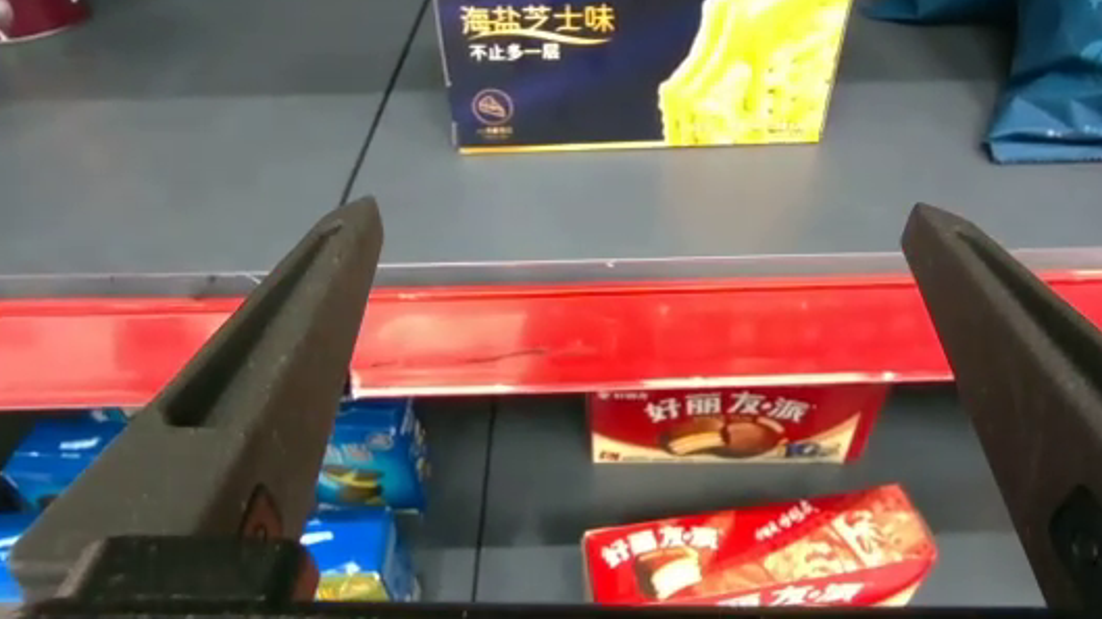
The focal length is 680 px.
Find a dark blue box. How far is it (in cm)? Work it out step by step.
Pixel: (644, 15)
Endpoints: (437, 13), (853, 2)
Apparent size = sqrt((853 - 437)^2 + (13 - 2)^2) = 416 px
True size ≈ 16.4 cm
Depth = focal length * true size / apparent size = 680 * 16.4 / 416 = 26.8 cm
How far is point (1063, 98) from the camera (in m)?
0.29
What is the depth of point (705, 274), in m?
0.25
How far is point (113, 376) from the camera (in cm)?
25.0
